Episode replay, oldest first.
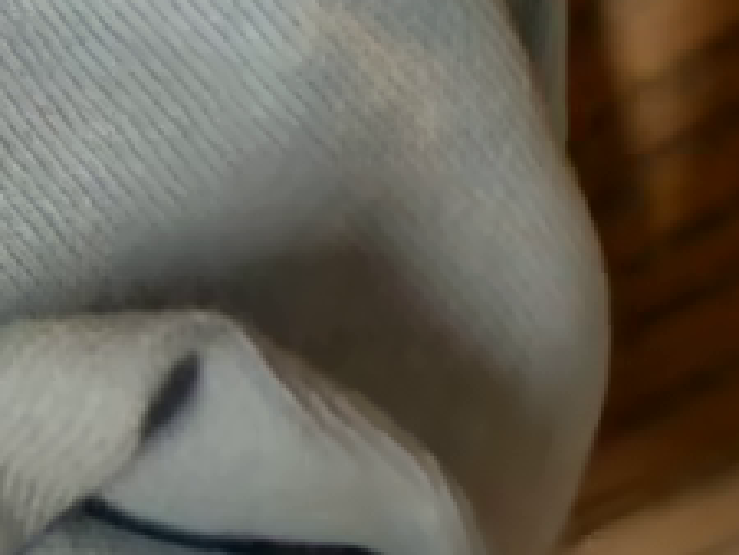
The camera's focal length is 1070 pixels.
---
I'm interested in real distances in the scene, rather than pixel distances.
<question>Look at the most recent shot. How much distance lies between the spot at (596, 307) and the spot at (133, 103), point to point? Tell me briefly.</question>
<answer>About 3.8 cm, straight-line.</answer>
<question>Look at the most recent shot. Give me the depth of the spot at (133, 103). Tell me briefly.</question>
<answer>7.9 cm, roughly.</answer>
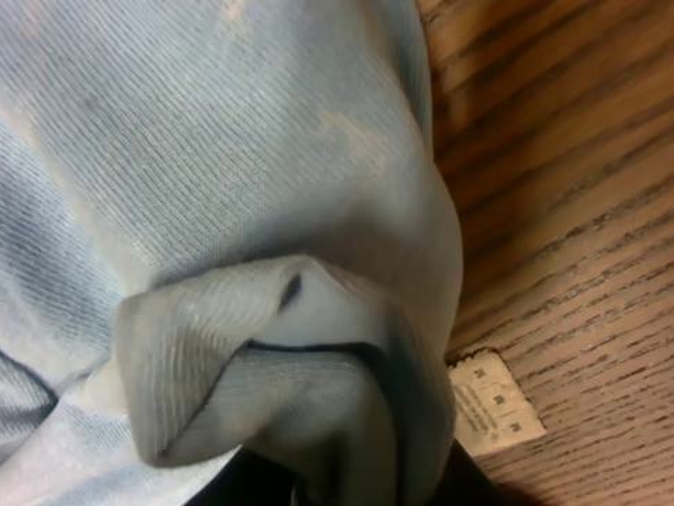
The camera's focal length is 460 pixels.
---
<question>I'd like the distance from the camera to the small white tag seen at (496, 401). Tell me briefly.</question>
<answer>10.0 cm from the camera.</answer>
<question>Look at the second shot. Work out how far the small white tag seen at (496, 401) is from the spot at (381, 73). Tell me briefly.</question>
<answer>Around 7.3 cm.</answer>
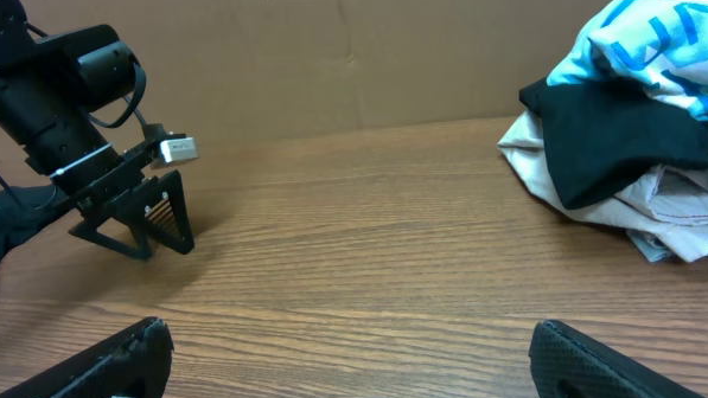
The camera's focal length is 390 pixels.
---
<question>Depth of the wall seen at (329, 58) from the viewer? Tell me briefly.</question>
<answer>57.5 cm or so.</answer>
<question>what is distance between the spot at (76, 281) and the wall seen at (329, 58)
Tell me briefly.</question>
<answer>Roughly 43.5 cm in a straight line.</answer>
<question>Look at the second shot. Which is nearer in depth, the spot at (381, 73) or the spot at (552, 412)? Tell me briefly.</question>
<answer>Should be the spot at (381, 73).</answer>
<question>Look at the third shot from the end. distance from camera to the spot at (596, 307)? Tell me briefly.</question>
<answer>8.3 cm or so.</answer>
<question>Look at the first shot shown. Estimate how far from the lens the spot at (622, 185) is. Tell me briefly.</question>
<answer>Approximately 8.6 cm.</answer>
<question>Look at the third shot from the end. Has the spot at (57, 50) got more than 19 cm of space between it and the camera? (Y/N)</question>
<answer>N</answer>
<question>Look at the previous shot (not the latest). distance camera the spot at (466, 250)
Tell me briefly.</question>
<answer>About 8.6 cm.</answer>
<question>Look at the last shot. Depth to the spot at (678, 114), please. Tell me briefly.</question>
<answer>28.4 cm or so.</answer>
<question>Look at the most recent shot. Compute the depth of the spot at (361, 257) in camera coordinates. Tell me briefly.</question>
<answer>Roughly 37.7 cm from the viewpoint.</answer>
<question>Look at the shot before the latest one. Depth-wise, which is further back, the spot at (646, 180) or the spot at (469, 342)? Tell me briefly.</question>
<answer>The spot at (469, 342), by depth.</answer>
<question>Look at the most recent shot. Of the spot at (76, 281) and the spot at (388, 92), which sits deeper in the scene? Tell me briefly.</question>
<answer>The spot at (388, 92), I'd say.</answer>
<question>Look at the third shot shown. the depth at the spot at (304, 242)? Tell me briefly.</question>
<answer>The spot at (304, 242) sits about 41.3 cm away.</answer>
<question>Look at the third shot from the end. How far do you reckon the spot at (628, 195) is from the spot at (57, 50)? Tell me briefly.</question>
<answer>It comes to 4.5 cm.</answer>
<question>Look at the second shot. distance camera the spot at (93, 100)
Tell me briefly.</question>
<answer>It's roughly 7.9 cm from the lens.</answer>
